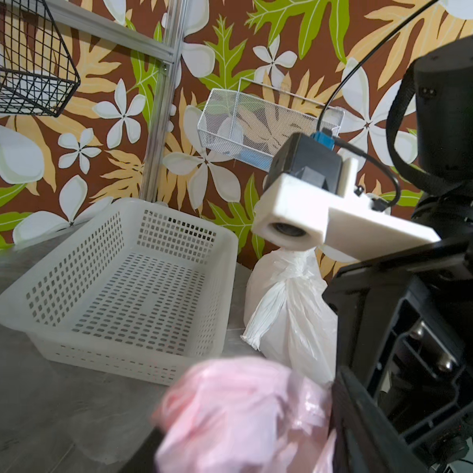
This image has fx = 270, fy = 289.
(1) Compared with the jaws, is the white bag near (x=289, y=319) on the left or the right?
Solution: right
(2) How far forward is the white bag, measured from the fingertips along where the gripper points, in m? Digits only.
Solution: 0.284
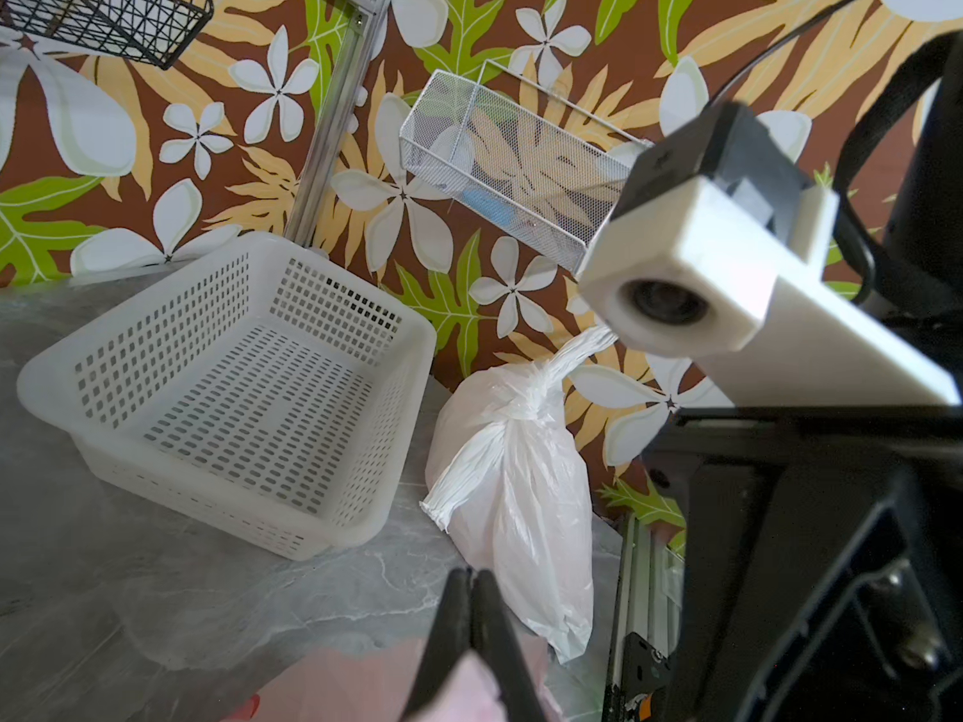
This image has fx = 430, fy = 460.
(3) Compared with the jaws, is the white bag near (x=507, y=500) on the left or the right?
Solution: right
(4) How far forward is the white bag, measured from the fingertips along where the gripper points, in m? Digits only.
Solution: 0.262
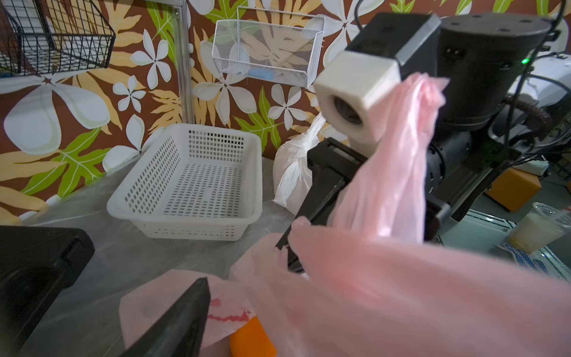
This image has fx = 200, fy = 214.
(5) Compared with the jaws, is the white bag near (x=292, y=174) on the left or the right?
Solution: right
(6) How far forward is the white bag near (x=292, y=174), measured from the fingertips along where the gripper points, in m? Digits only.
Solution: 0.362
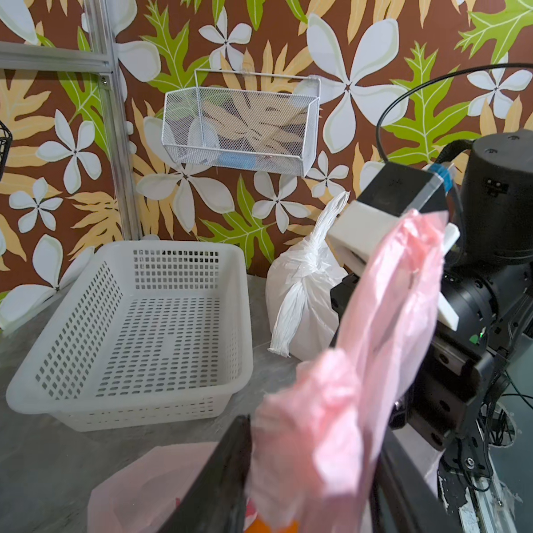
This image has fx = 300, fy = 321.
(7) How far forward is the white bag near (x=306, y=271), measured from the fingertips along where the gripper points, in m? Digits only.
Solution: 0.396
